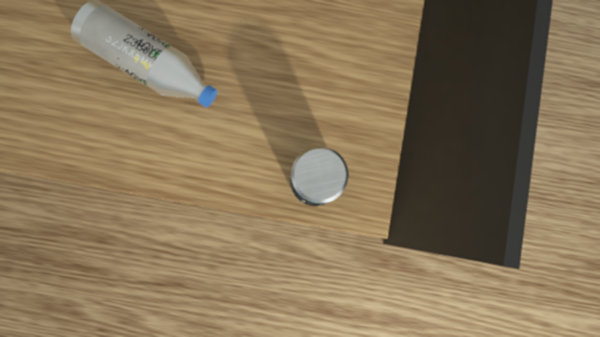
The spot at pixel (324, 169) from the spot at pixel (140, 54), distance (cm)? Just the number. 30
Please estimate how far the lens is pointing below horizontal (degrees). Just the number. 83
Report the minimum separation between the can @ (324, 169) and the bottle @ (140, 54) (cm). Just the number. 15
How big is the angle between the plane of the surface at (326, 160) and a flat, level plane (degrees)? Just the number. 0
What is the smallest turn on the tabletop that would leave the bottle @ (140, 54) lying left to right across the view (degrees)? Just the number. 32
